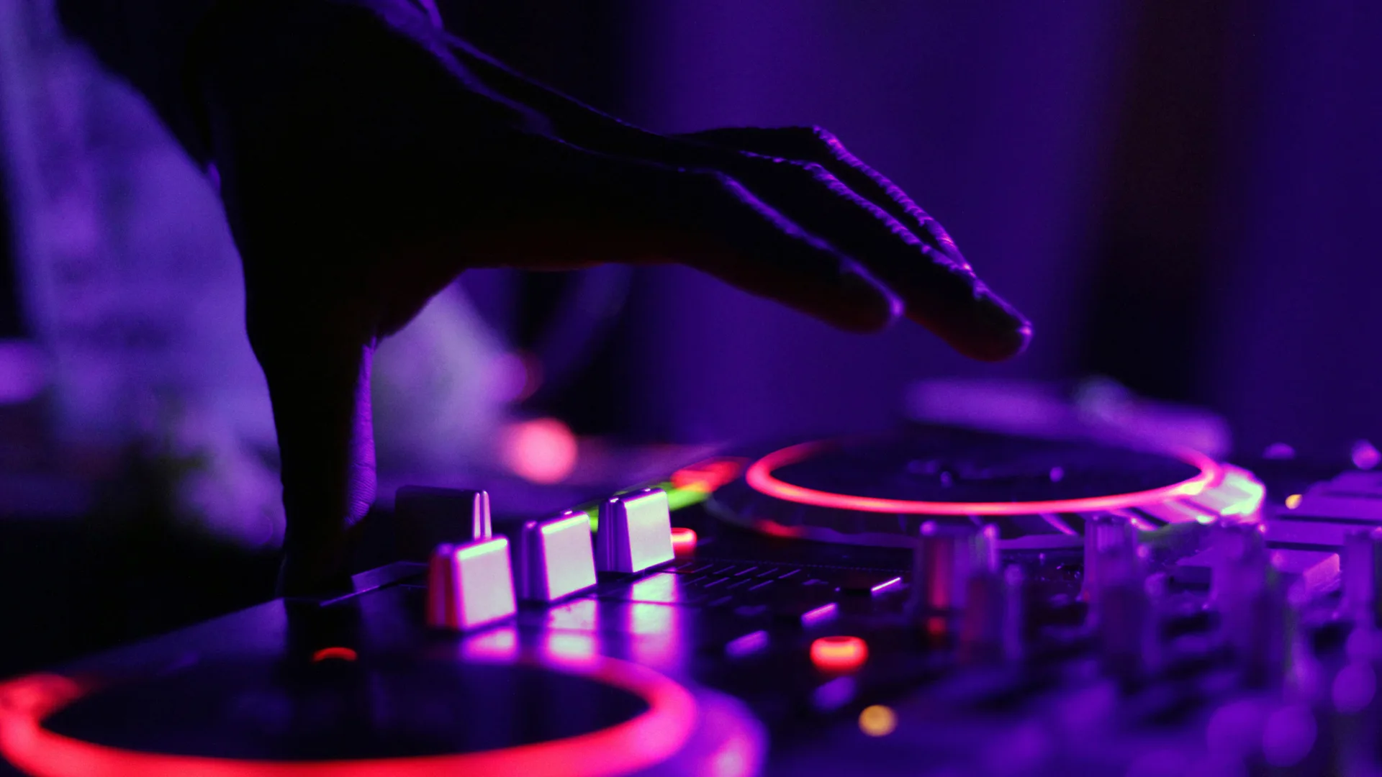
Question: Check the length of the turntable platter at (972, 488). (in cm) Round it. Write numbers in words.
Answer: fifteen centimetres

Question: How far from the camera would you say the turntable platter at (972, 488) is, in cm? Round it. Write numbers in words.
Answer: fifty centimetres

Question: Along its longest axis, how long is the glowing red ring at (964, 508), in cm? Round it. Write numbers in words.
Answer: thirteen centimetres

